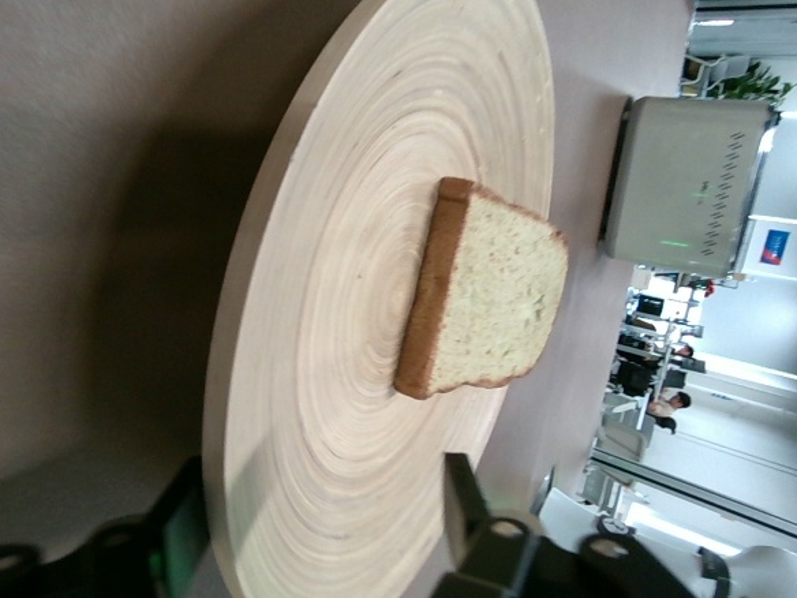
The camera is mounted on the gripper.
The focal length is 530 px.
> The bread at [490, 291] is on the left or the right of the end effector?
right
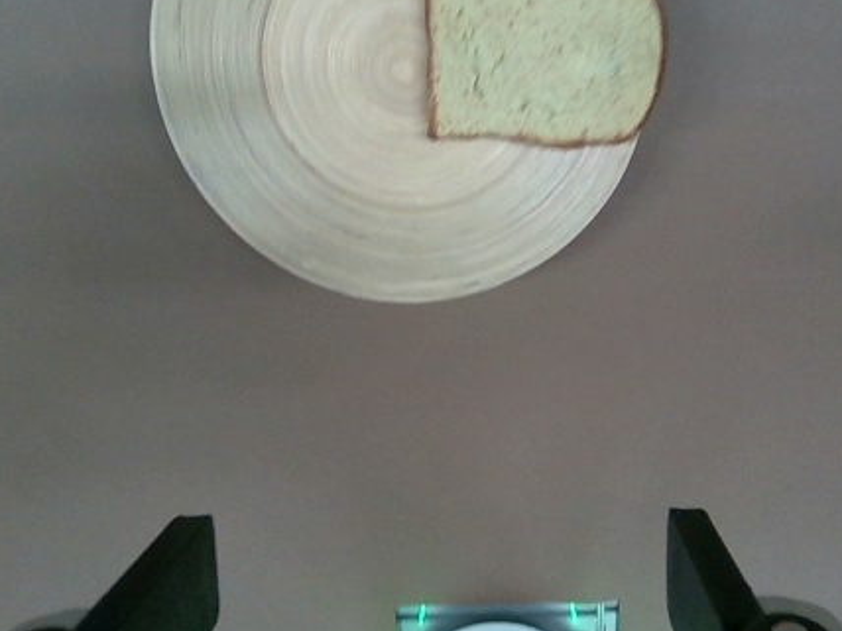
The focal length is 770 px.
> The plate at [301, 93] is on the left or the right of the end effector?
left
